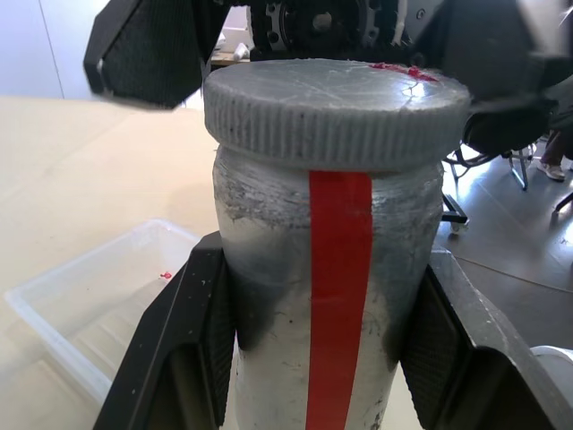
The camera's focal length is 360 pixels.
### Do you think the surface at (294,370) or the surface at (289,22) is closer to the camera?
Looks like the surface at (294,370).

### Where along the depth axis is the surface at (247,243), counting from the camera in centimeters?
Around 6.4 centimeters.

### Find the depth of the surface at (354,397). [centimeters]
About 7.7 centimeters.

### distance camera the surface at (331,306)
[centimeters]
That's 6.4 centimeters.

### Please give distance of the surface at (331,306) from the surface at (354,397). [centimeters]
Roughly 2.8 centimeters in a straight line.

